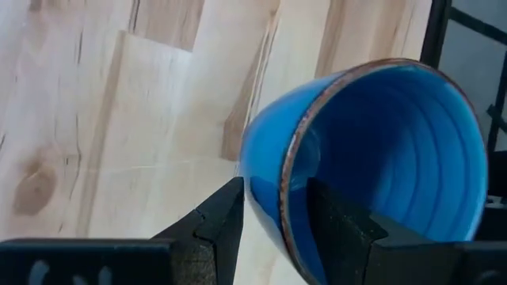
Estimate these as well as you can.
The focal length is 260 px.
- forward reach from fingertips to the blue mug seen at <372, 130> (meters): 0.026
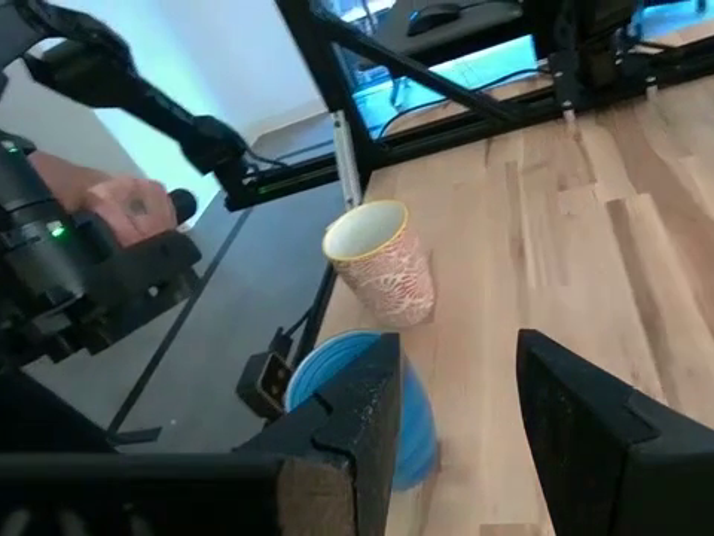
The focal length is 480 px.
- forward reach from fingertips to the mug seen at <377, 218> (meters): 0.358
